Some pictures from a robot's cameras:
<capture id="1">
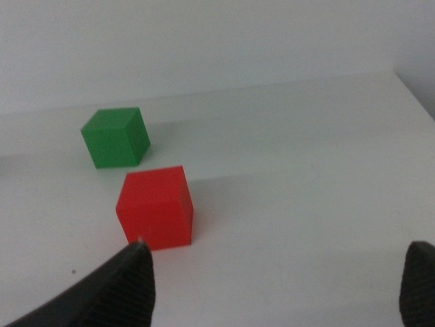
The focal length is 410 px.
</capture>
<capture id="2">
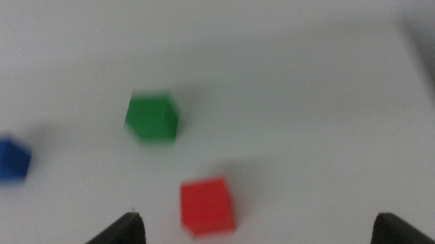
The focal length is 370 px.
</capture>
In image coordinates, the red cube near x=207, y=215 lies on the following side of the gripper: left.
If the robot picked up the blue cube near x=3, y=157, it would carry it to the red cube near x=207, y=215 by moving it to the right in the frame.
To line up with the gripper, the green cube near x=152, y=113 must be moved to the right in this image.
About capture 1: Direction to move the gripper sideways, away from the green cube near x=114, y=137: right.
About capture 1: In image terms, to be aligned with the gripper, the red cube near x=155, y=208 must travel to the right.
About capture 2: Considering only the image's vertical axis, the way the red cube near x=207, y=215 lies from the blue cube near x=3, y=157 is down.
